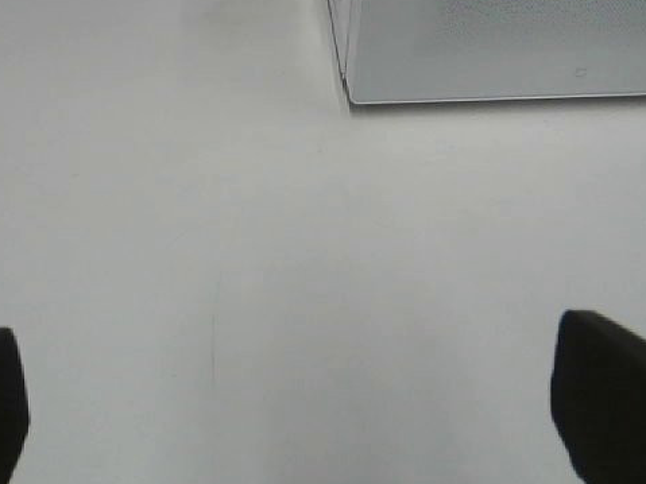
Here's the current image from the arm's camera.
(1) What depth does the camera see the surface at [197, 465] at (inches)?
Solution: 14 inches.
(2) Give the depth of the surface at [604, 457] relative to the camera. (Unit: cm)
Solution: Close to 11 centimetres.
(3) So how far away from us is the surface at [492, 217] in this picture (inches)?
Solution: The depth is 18 inches.
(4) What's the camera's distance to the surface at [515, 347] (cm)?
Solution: 41 centimetres, roughly.
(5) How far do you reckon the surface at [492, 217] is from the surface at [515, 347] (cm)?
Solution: It's about 10 centimetres.
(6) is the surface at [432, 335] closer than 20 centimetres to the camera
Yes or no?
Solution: no
